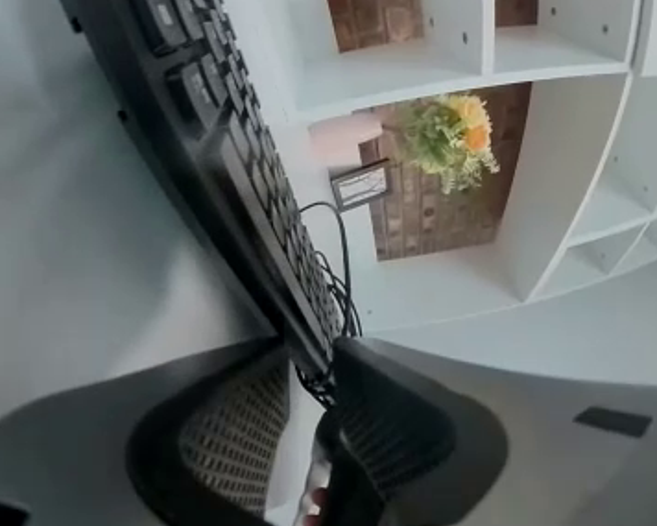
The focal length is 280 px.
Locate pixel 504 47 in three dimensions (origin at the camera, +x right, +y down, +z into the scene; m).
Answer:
(0.261, -0.290, 0.284)

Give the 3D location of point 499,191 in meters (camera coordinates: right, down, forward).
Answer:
(0.550, -0.208, 0.800)

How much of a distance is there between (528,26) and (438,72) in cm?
29.8

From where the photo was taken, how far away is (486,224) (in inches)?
36.69

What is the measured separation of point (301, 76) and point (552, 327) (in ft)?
3.04

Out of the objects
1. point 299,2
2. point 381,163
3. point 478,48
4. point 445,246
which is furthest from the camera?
point 445,246

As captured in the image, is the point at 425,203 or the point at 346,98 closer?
the point at 346,98

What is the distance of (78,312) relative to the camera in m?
0.07

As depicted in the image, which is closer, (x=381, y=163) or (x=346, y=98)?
(x=346, y=98)

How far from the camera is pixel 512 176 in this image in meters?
0.75

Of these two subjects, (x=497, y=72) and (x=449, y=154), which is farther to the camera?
(x=449, y=154)

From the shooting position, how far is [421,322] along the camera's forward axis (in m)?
0.82

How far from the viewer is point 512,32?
31.6 cm

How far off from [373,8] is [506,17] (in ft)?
0.97

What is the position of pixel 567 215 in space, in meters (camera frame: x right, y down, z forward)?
(0.496, -0.074, 0.479)

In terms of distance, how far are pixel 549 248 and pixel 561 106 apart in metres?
0.33

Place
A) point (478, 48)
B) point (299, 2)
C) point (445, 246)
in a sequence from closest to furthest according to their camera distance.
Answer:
point (478, 48) → point (299, 2) → point (445, 246)

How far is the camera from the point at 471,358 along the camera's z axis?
0.76m

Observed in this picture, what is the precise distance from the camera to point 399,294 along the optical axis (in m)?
0.88

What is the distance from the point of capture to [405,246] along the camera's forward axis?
1.02 metres

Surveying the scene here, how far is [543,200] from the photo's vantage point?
1.815ft

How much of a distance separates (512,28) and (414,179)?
1.526ft

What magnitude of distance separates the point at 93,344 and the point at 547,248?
78.4cm
